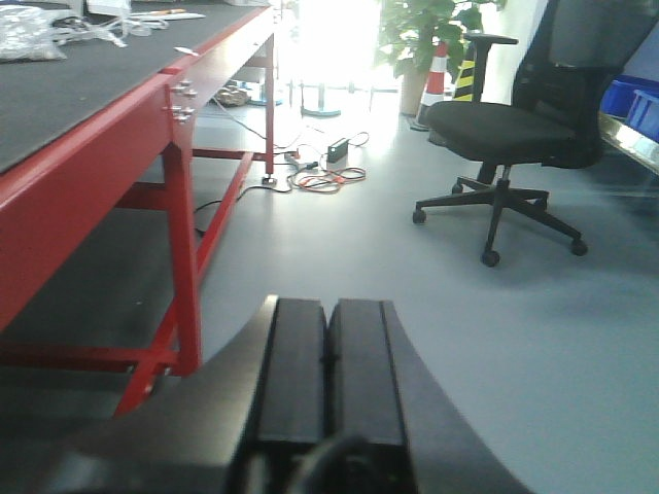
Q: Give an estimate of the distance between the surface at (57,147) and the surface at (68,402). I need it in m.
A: 0.916
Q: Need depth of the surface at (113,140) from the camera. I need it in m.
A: 0.585
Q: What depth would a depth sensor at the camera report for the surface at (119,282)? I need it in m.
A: 1.599
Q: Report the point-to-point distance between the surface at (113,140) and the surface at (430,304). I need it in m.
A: 1.236
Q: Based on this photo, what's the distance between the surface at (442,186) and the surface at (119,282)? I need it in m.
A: 1.604
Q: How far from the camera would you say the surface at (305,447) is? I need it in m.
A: 0.079
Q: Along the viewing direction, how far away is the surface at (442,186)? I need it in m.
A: 2.542
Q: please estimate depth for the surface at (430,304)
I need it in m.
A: 1.611
